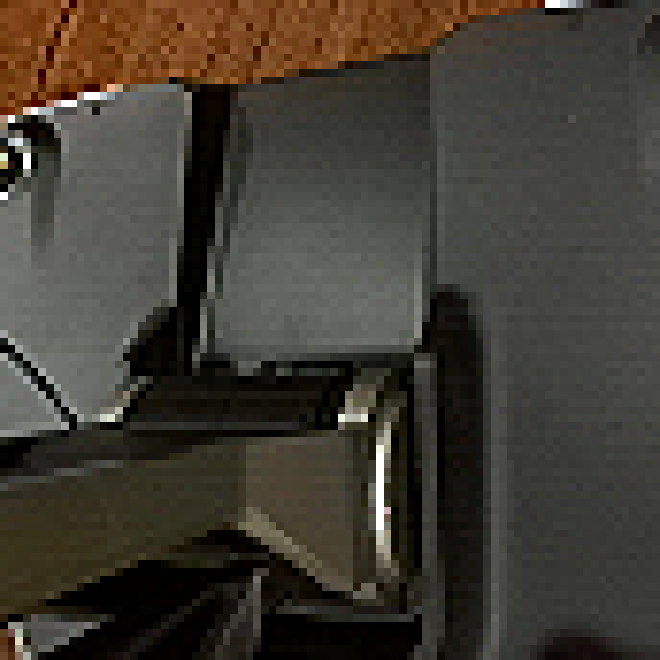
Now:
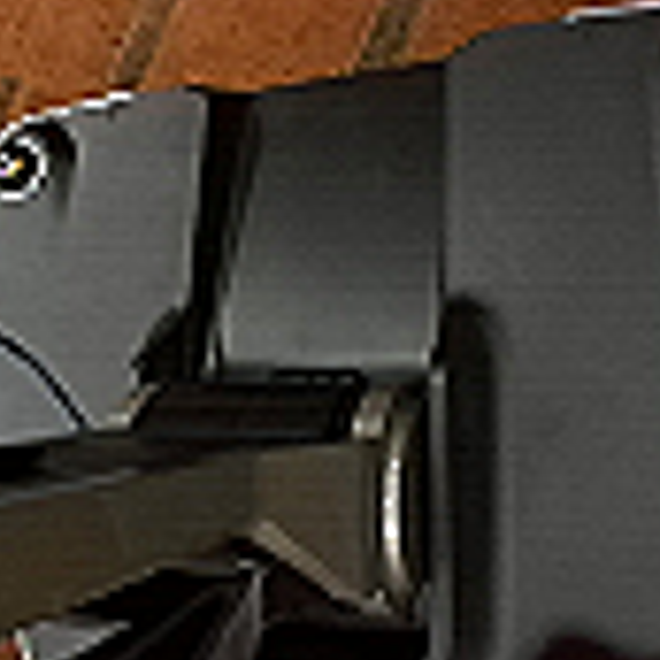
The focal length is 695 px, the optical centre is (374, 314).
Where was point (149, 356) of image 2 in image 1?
[142, 348]
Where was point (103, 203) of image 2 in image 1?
[88, 200]
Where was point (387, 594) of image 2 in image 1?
[379, 585]
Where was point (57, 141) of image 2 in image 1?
[42, 140]
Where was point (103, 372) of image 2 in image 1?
[93, 366]
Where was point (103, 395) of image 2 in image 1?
[94, 389]
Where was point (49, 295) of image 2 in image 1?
[37, 293]
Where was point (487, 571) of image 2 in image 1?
[476, 561]
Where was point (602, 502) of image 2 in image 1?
[589, 491]
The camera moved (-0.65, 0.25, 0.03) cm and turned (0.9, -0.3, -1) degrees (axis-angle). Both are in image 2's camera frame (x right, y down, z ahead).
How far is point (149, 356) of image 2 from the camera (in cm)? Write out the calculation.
In image 1: (142, 348)
Lens distortion: small
Corrected for the turn = (142, 348) rotated by (-0.9, 0.3, 1) degrees = (145, 355)
Disparity in x = 145 - 149 = -4 px, too small to triangulate
Estimated depth ≈ 48.7 cm
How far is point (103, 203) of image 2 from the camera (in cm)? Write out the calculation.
In image 1: (88, 200)
Lens distortion: small
Corrected for the turn = (88, 200) rotated by (-0.9, 0.3, 1) degrees = (95, 206)
Disparity in x = 95 - 103 = -8 px, too small to triangulate
Estimated depth ≈ 53.9 cm
